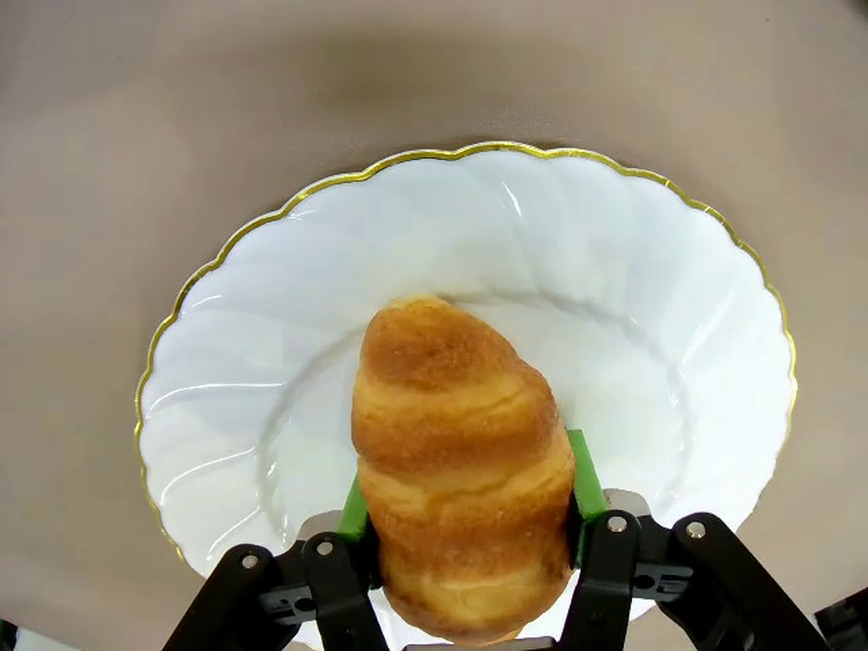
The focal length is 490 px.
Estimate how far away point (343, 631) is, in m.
0.077
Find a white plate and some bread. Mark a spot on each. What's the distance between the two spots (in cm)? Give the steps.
White plate: at (613, 278), depth: about 11.6 cm
Bread: at (463, 444), depth: about 10.0 cm
Gap across the image: about 5.3 cm
Depth gap = 11.6 - 10.0 = 1.6 cm
Straight-line distance = sqrt(gap across the image^2 + depth gap^2) = sqrt(5.3^2 + 1.6^2) = 5.5 cm
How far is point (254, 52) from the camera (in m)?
0.098
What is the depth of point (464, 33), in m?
0.100
